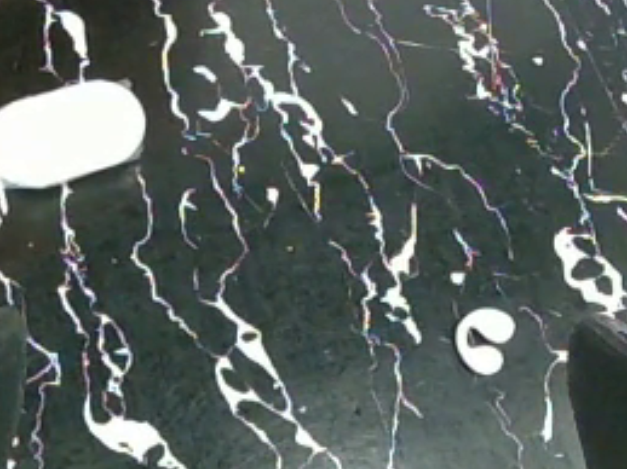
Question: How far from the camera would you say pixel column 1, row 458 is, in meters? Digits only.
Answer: 0.141

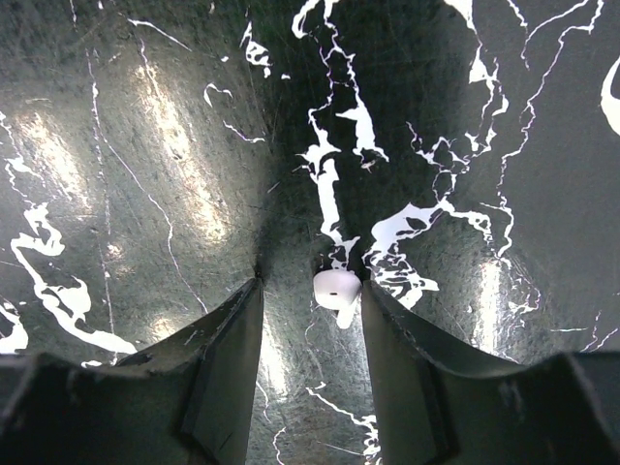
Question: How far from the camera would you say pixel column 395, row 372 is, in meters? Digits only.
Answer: 0.085

